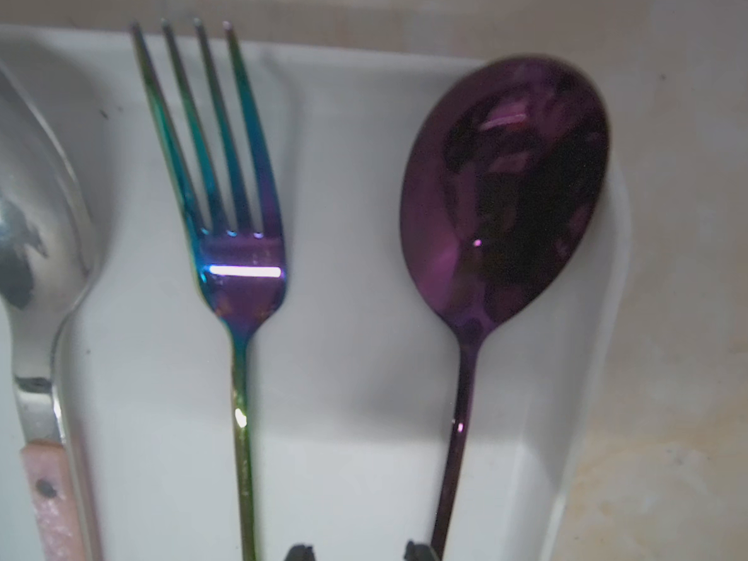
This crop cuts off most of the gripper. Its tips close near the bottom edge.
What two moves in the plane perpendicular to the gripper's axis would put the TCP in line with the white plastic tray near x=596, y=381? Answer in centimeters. right: 5.3 centimeters and up: 2.1 centimeters
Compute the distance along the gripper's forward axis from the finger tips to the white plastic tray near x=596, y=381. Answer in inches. 1.1 inches
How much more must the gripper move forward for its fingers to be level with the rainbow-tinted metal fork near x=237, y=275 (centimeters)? 2.9 centimeters
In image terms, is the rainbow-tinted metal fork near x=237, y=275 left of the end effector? yep
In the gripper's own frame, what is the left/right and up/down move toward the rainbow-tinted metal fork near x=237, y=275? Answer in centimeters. left: 3.6 centimeters and up: 4.8 centimeters
